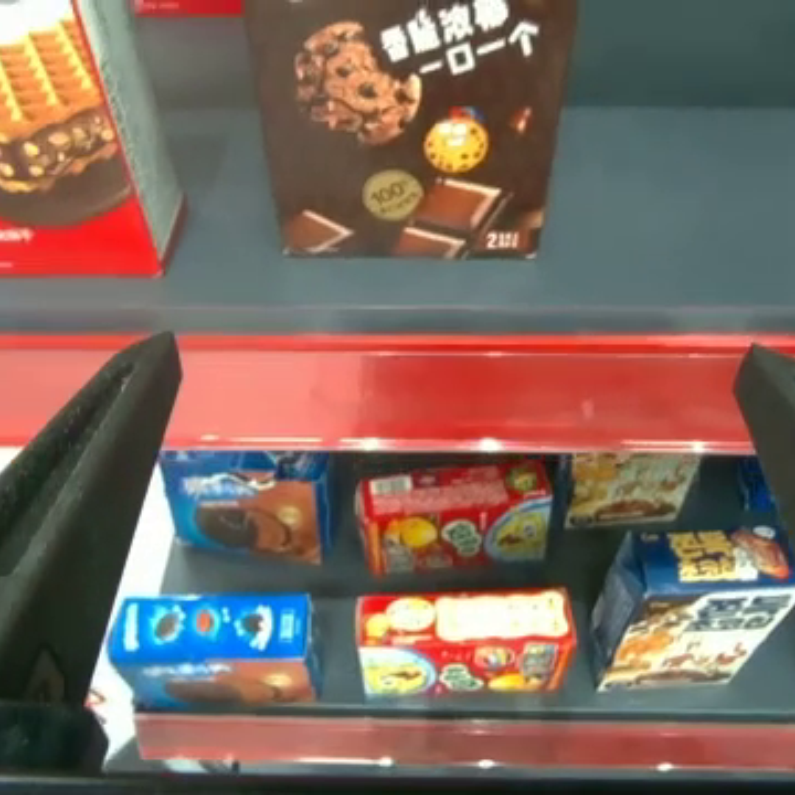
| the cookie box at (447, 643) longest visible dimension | 126mm |
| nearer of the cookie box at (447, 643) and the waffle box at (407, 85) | The waffle box |
